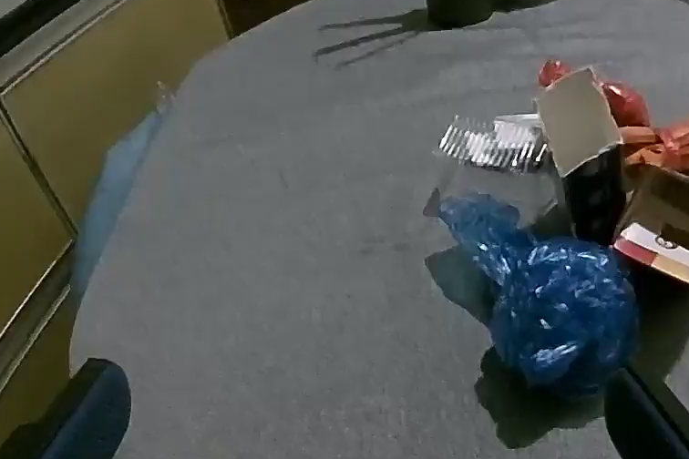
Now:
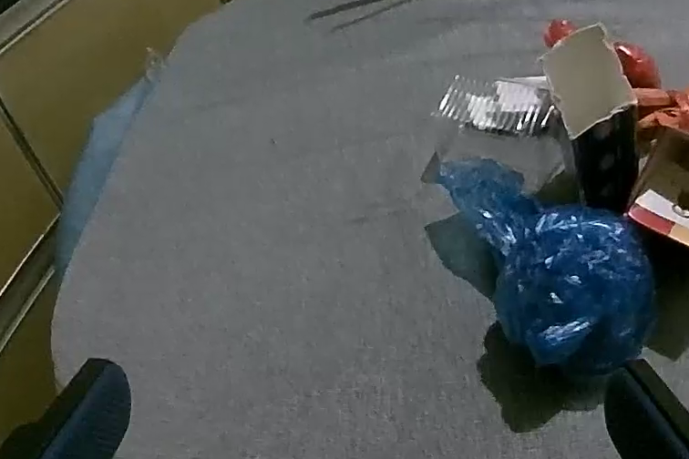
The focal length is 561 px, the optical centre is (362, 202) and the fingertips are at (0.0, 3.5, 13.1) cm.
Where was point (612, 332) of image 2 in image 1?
[599, 356]
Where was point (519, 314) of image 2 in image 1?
[512, 339]
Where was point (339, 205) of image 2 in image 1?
[346, 237]
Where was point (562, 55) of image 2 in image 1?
[554, 96]
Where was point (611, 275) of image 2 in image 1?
[596, 303]
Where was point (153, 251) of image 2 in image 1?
[169, 279]
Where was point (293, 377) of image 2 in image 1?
[304, 399]
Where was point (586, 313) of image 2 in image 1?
[574, 338]
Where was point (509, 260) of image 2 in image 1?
[504, 289]
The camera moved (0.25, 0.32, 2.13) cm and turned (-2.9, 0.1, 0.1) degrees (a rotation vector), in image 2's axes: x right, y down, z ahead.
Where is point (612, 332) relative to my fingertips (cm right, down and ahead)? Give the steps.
In image 1: (599, 356)
Lens distortion: large, but it has little effect on this depth
Without the rotation = (599, 356) rotated by (2.9, -0.1, -0.1) degrees = (595, 325)
Disparity in x = 595 - 612 = -17 px
Pixels from centre = 595 - 362 = 233 px
Depth = (focal length · move right - pixels from centre · move ahead) / disparity = (561 · 0.25 - 233 · 2.13) / (-17) = (140.25 - 496.29) / (-17) = -356.04 / (-17) = 20.9 cm
Right of the camera ≈ 10.2 cm
Down from the camera ≈ 5.3 cm
Offset = (right, down, depth) - fingertips = (10.2, 5.3, 20.9) - (0.0, 3.5, 13.1) = (10.2, 1.8, 7.8) cm
Between the fingers? no
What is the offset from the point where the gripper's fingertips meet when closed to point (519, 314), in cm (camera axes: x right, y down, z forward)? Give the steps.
In image 1: (512, 339)
Lens distortion: small
Without the rotation = (512, 339) rotated by (2.9, -0.1, -0.1) degrees = (510, 309)
Disparity in x = 510 - 519 = -9 px, too small to triangulate
Depth ≈ 21.4 cm
Right of the camera ≈ 6.2 cm
Down from the camera ≈ 4.5 cm
Offset = (right, down, depth) - fingertips = (6.2, 4.5, 21.4) - (0.0, 3.5, 13.1) = (6.2, 1.0, 8.3) cm
Between the fingers? no
